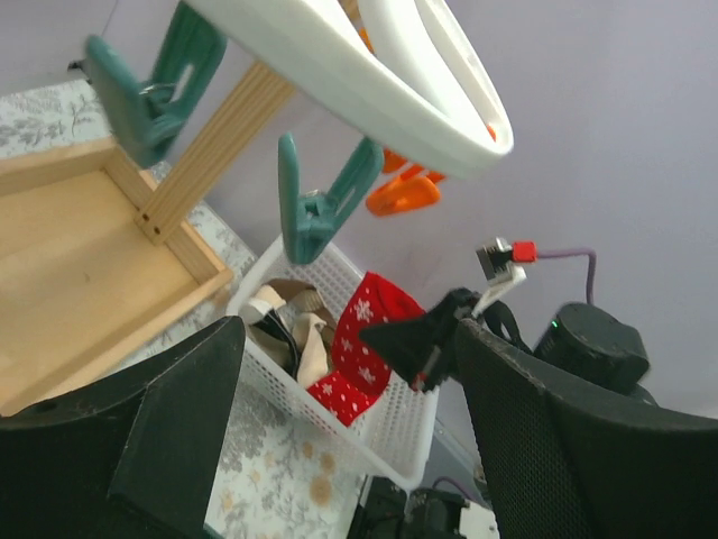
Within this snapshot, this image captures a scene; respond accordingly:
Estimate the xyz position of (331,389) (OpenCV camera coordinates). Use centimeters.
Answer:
(-2.6, 16.3, 62.4)

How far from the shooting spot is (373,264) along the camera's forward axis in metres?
0.706

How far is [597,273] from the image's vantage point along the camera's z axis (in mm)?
600

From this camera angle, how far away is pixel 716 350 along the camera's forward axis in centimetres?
61.1

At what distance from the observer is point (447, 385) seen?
0.817 metres

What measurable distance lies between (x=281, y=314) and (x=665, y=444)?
0.620 m

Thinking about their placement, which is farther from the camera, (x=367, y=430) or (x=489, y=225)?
(x=367, y=430)

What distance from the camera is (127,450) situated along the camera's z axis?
0.076 m

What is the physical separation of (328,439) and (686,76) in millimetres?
586

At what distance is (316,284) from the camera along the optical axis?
0.723m

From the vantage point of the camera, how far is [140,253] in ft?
1.842

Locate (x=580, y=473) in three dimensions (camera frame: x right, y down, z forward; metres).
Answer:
(0.035, 0.030, 0.066)

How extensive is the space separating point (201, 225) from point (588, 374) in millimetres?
549

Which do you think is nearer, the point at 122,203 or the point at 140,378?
the point at 140,378

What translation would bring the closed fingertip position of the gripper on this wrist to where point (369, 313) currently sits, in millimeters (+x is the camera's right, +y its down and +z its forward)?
(23, 26, 338)

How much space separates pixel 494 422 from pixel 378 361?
1.415ft

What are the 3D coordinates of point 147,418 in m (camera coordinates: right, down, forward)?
(-0.039, 0.027, 0.083)

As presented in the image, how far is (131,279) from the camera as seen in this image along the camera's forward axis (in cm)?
53.6

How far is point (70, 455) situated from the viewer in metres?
0.061

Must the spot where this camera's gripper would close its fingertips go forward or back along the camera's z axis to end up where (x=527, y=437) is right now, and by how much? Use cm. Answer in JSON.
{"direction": "back", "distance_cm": 6.3}

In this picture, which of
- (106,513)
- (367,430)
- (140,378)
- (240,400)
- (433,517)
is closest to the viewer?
(106,513)

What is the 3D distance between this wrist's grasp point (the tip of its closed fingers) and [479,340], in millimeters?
47

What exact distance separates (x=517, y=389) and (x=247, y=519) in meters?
0.508

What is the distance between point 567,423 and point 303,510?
569 mm

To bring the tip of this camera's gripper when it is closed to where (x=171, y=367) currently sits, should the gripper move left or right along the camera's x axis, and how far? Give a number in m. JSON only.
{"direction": "left", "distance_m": 0.038}

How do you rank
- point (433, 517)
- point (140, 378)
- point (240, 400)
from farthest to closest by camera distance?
1. point (240, 400)
2. point (433, 517)
3. point (140, 378)

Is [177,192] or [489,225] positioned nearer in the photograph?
[177,192]
